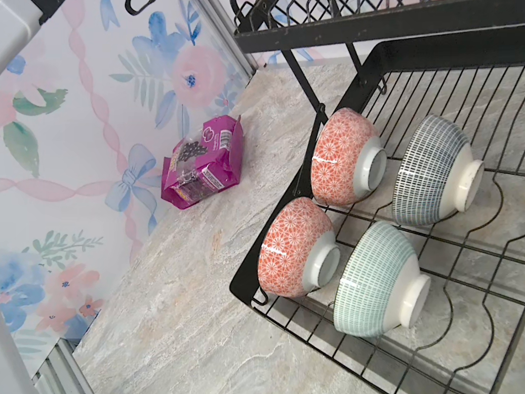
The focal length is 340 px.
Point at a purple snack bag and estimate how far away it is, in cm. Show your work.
Position in the image: (201, 170)
Opposite edges: (161, 181), (242, 142)
Size in the image = √((242 - 161)² + (181 - 142)²) = 90 px
Real size ≈ 17.1 cm
Depth = focal length · real size / size in the image = 340 · 17.1 / 90 = 64.6 cm
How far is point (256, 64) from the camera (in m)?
0.84
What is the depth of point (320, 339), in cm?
40.8
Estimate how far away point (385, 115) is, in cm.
51.4
